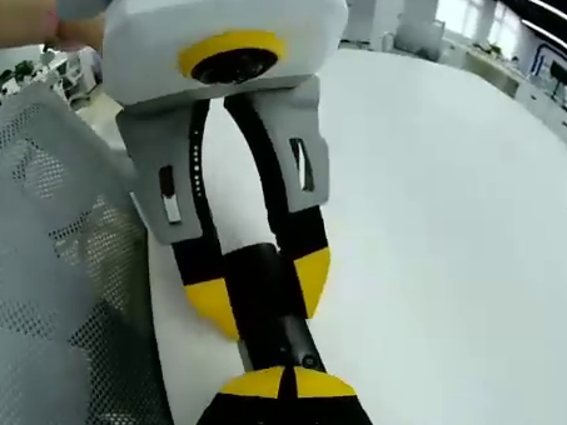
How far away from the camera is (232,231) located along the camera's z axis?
20.6cm

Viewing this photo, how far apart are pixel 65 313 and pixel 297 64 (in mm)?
195

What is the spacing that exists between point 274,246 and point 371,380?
111 millimetres

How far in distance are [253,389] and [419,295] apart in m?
0.15

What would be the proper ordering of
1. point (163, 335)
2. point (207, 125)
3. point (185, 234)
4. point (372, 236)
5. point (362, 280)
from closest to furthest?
point (185, 234)
point (163, 335)
point (362, 280)
point (372, 236)
point (207, 125)

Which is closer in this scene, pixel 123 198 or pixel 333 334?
pixel 333 334

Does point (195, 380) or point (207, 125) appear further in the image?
point (207, 125)

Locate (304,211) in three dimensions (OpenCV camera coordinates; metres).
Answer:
(0.011, 0.000, 0.136)

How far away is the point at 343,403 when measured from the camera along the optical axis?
0.07m

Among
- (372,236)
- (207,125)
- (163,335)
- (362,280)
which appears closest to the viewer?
(163,335)

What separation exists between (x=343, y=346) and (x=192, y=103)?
158 millimetres

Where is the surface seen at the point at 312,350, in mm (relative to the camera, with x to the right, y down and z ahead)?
(17, 80, 137)

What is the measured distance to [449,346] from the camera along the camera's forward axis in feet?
0.47

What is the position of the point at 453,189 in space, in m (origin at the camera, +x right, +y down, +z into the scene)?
(0.191, -0.031, 0.254)

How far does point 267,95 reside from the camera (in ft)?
0.37

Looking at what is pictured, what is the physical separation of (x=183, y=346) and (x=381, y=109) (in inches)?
15.76

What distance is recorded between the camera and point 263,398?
0.07 metres

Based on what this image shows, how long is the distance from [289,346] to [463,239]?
0.19m

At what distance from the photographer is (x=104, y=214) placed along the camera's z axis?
193 millimetres

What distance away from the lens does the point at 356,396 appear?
0.233 ft

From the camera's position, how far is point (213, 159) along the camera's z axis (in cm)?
26.9

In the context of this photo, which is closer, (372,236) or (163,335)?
(163,335)

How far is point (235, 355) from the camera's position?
142 millimetres
